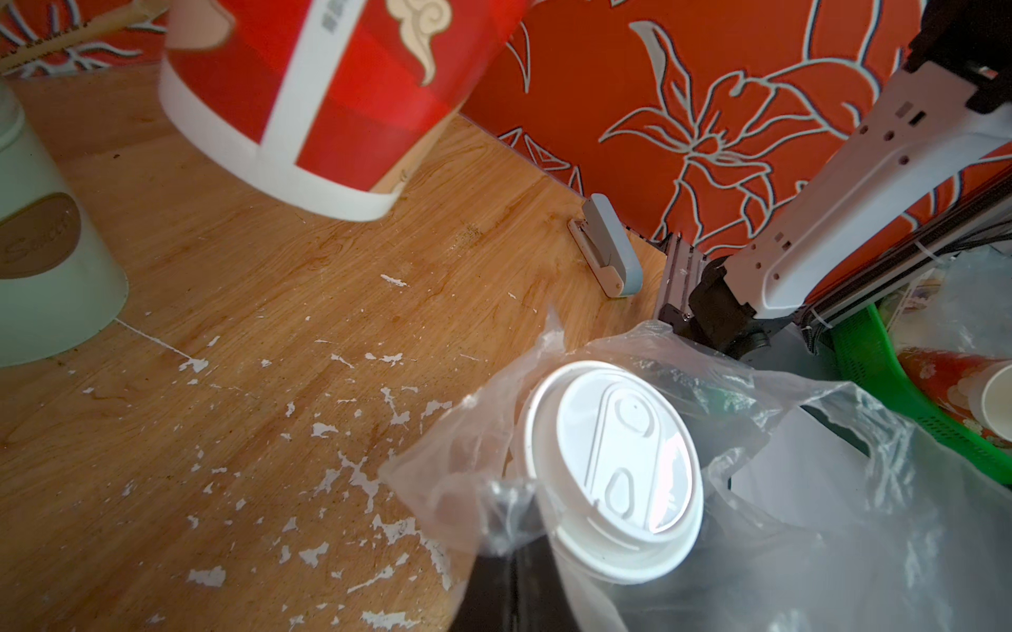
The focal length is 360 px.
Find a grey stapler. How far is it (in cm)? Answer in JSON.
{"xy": [608, 246], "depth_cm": 51.0}
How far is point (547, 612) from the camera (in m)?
0.061
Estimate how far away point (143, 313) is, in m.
0.280
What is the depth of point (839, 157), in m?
0.297
